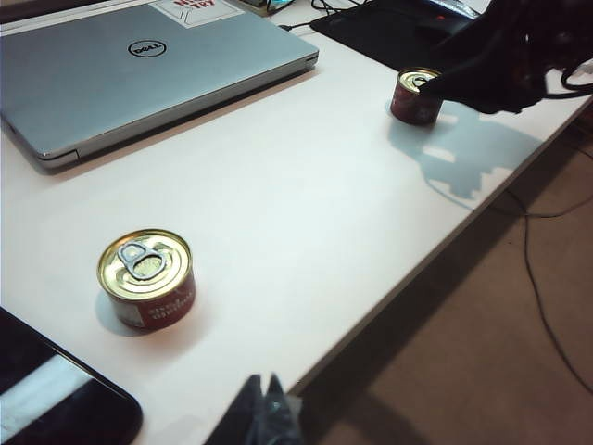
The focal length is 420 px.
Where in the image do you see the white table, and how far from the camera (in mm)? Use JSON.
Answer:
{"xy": [306, 212], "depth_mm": 345}

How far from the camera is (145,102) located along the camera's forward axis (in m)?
0.392

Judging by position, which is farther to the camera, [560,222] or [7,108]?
[560,222]

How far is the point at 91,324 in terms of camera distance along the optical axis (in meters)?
0.262

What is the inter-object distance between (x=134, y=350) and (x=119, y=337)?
14mm

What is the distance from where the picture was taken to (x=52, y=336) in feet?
0.837

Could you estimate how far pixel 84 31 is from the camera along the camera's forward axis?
1.561 feet

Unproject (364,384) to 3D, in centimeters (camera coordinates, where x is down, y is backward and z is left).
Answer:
(39.1, -102.6, -14.6)

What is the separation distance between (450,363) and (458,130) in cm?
81.3

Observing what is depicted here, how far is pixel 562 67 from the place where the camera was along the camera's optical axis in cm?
33.8

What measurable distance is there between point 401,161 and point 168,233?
232mm

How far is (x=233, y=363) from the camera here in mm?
253

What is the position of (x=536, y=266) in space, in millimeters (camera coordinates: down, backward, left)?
(136, -1344, -736)

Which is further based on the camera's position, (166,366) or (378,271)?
(378,271)

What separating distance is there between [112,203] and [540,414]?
3.618 ft

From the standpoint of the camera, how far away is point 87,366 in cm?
23.5

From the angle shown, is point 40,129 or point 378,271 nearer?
point 378,271

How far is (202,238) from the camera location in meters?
0.316
